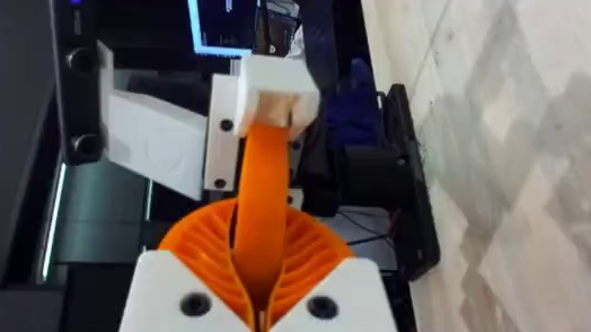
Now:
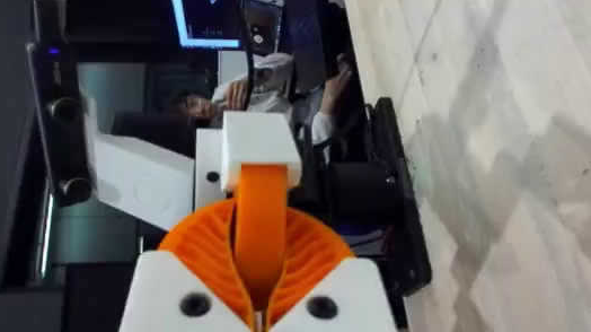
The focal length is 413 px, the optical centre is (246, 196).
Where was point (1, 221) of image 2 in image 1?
[7, 218]
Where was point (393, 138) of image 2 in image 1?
[404, 122]
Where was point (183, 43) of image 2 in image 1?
[196, 50]
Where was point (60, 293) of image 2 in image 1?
[60, 292]
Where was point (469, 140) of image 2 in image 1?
[484, 112]
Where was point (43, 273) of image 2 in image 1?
[45, 274]
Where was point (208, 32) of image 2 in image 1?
[221, 40]
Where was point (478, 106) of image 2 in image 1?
[494, 77]
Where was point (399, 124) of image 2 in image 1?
[412, 110]
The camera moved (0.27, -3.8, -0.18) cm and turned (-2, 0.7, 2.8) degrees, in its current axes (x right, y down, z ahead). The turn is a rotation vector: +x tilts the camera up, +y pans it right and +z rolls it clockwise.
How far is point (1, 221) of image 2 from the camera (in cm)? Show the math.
In image 1: (7, 218)
Lens distortion: small
Corrected for the turn = (7, 218) rotated by (2, -0.7, -2.8) degrees = (2, 216)
Parallax in y = 216 - 221 = -5 px, too small to triangulate
Estimated depth ≈ 258.4 cm
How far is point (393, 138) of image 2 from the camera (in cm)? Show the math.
In image 1: (404, 122)
Lens distortion: small
Corrected for the turn = (404, 122) rotated by (2, -0.7, -2.8) degrees = (395, 100)
Parallax in y = 100 - 138 = -38 px
Pixels from centre = 100 - 196 = -96 px
Depth = (focal length · move down - pixels from centre · move ahead) / parallax = (413 · (-3.8) - (-96) · (-0.18)) / (-38) = (-1569.4 - 17.28) / (-38) = -1586.68 / (-38) = 41.8 cm
